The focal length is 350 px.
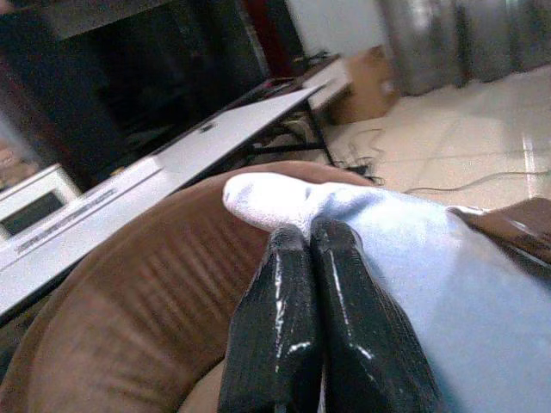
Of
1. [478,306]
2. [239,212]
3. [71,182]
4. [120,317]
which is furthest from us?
[71,182]

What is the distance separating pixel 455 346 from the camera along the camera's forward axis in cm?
9.0

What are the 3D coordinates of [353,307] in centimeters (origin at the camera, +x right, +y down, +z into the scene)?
(1.4, 1.9, 6.4)

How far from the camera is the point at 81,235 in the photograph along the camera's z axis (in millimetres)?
1009

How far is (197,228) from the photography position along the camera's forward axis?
0.822 m

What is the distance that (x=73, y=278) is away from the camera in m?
0.772

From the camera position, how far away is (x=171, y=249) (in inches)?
31.72

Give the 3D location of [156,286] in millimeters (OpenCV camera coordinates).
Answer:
(-268, 182, 778)

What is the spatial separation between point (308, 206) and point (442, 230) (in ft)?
0.140

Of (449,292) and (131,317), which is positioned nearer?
(449,292)

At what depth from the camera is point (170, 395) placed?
2.449 ft

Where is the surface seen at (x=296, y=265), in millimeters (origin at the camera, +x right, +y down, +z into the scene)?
(4, 12, 73)

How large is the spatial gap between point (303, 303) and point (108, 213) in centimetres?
113.7

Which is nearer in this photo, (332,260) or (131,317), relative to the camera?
(332,260)

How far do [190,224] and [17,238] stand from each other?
0.672 meters

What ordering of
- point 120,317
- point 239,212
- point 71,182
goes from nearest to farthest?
point 239,212
point 120,317
point 71,182

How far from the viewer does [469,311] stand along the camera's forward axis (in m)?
0.095

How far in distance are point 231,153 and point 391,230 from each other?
3.291 feet

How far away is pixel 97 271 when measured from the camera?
2.528 ft

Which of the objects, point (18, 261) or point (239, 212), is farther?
point (18, 261)

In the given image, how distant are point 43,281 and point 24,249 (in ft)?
1.201

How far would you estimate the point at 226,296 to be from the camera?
810 millimetres

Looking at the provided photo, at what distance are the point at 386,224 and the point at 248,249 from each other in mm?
719
